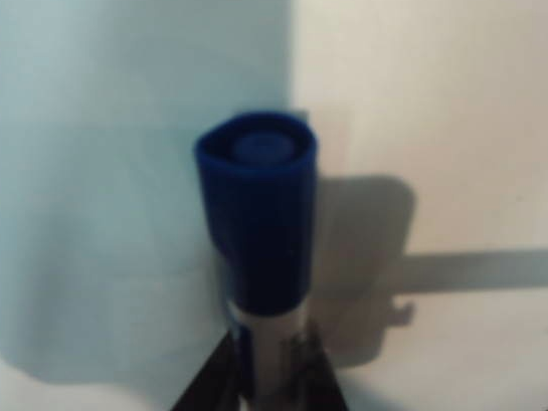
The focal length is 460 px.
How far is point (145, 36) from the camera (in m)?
0.061
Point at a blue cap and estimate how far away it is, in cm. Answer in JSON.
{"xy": [256, 160], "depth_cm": 7.0}
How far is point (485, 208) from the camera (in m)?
0.086
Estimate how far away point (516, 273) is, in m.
0.099
